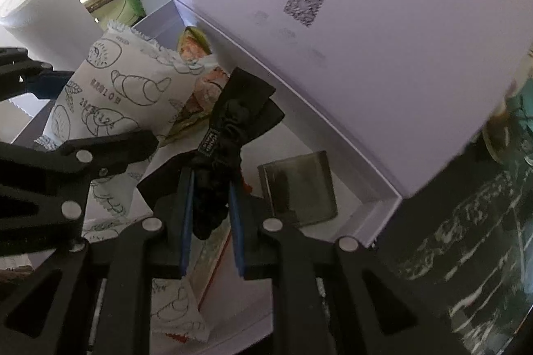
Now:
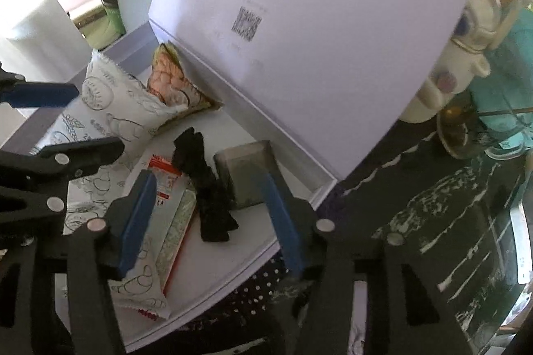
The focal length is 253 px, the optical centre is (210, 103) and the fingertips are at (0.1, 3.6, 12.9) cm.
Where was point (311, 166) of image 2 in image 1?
[372, 179]
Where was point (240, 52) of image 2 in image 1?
[294, 40]
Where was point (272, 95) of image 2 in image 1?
[334, 94]
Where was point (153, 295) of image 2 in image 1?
[190, 318]
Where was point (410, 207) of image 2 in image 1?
[455, 215]
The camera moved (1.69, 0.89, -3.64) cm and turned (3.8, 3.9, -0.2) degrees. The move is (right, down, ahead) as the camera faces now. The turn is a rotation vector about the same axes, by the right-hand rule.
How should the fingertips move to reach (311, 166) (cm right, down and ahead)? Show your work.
In image 1: (372, 179)
Lens distortion: too large to triangulate
Estimated depth ≈ 16.3 cm
Right of the camera ≈ 7.0 cm
Down from the camera ≈ 4.4 cm
Offset = (right, down, depth) − fingertips = (7.0, 4.4, 16.3) − (0.1, 3.6, 12.9) = (6.9, 0.8, 3.4) cm
Between the fingers? no
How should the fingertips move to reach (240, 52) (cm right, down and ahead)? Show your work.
In image 1: (294, 40)
Lens distortion: too large to triangulate
Estimated depth ≈ 17.5 cm
Right of the camera = (x − centre x) × depth / focal length = (240 − 210) × 17.5 / 253 = 2.1 cm
Down from the camera = (y − centre y) × depth / focal length = (52 − 103) × 17.5 / 253 = -3.5 cm
Offset = (right, down, depth) − fingertips = (2.1, -3.5, 17.5) − (0.1, 3.6, 12.9) = (2.0, -7.1, 4.6) cm
Between the fingers? no
